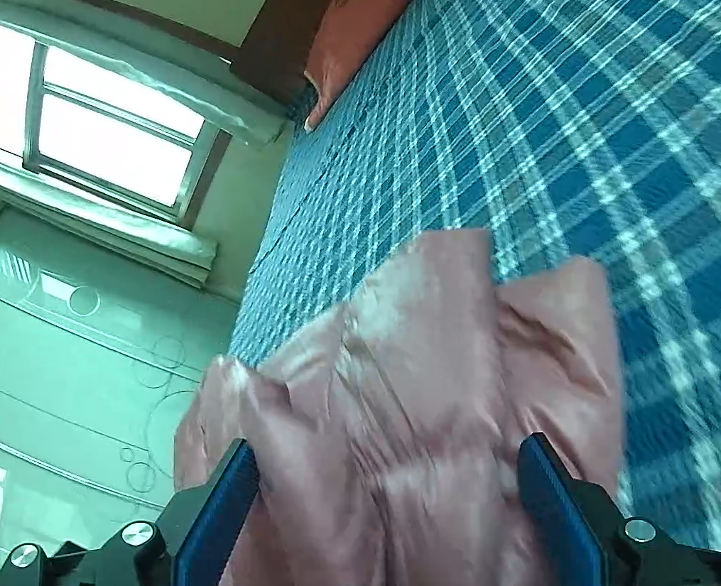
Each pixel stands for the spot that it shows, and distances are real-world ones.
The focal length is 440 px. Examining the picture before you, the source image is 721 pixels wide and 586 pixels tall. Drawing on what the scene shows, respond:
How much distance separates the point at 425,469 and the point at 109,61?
78.37 inches

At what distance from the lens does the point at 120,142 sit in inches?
82.93

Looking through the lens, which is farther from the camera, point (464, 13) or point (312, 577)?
point (464, 13)

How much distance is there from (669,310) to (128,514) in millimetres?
2257

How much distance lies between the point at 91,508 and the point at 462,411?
2222 mm

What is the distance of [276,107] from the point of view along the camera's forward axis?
65.88 inches

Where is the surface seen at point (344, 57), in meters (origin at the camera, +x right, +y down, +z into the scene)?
(-0.053, -0.643, 1.074)

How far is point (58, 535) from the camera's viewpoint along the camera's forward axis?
144.8cm

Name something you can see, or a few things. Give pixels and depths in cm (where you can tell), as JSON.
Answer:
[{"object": "window", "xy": [86, 118]}, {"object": "plaid bedspread", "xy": [704, 140], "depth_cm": 12.4}, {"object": "jacket", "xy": [420, 424], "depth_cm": 12.9}]

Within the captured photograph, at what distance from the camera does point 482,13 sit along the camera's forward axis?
404mm

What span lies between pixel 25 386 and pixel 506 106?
7.962 ft

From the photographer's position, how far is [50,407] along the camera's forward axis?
1.77 metres

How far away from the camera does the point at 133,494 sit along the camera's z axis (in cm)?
176.5

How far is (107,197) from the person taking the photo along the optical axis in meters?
2.32

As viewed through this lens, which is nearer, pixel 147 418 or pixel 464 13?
pixel 464 13

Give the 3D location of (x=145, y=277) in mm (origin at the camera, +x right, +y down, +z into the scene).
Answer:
(-1320, -117, 2472)

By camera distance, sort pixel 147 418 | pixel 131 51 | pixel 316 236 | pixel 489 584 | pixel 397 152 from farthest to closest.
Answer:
1. pixel 147 418
2. pixel 131 51
3. pixel 316 236
4. pixel 397 152
5. pixel 489 584

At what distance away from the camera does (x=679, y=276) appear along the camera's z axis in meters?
0.12
